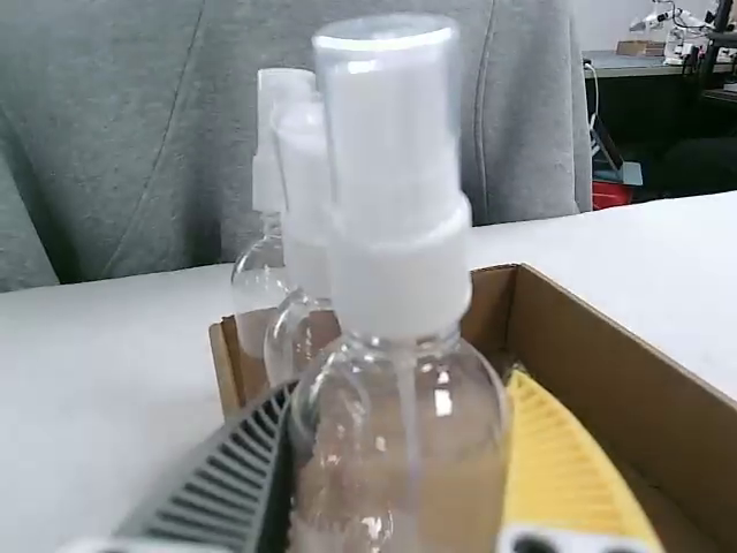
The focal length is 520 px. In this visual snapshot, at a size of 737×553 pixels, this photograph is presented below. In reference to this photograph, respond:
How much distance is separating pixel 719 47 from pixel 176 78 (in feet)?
5.965

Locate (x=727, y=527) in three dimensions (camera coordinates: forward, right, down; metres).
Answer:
(0.177, 0.123, 0.085)

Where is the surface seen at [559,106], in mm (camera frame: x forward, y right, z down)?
(458, 166, -150)

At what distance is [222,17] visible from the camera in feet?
1.154

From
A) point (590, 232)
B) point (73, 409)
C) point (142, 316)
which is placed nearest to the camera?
point (73, 409)

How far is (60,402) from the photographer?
10.68 inches

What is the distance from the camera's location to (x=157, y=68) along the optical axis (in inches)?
14.29

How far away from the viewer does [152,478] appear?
22.5 centimetres

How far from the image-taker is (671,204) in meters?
0.536

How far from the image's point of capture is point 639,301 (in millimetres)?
359

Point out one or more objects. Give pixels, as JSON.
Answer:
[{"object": "clear bottle", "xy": [386, 278]}]

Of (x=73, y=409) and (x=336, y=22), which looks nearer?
(x=73, y=409)

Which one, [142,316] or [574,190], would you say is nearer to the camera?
[142,316]

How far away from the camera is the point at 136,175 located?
15.62 inches

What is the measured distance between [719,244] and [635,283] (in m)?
0.124

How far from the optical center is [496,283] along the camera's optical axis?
277 millimetres

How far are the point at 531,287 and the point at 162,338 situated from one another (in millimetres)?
222

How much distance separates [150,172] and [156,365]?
169 millimetres
